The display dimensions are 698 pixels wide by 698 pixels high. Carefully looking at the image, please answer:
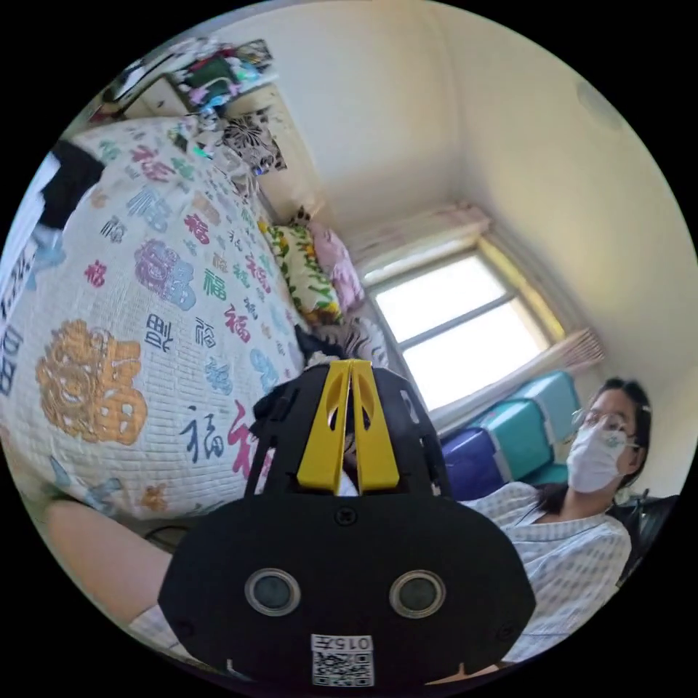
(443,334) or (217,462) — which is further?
(443,334)

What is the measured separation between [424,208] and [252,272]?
2612 millimetres

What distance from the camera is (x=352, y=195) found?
192.7cm

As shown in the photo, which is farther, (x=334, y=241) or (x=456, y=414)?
(x=334, y=241)

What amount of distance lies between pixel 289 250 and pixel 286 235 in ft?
0.64

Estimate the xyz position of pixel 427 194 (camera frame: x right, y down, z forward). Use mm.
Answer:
(975, -2121, 2082)

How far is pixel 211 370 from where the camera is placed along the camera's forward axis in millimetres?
395

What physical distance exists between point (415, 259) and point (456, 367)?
4.132 feet

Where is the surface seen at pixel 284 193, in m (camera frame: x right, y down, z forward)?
(-0.682, -1.625, 1.585)

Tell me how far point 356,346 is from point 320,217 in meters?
1.75

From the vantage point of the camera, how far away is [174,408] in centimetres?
26.7

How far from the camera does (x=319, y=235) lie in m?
1.65

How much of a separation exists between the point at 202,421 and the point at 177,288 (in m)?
0.30

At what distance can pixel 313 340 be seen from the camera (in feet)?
3.91

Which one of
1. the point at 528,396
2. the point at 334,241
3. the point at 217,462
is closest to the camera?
the point at 217,462

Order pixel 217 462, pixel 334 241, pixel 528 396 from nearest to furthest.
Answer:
pixel 217 462, pixel 528 396, pixel 334 241

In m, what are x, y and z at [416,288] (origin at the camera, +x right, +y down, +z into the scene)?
(0.722, -0.763, 2.166)

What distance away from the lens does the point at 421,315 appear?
2.04 metres

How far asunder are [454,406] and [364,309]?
3.831ft

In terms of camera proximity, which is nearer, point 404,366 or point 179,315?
point 179,315

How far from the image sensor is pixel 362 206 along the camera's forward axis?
2.08m

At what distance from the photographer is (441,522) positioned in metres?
0.04

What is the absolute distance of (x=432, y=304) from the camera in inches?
80.59
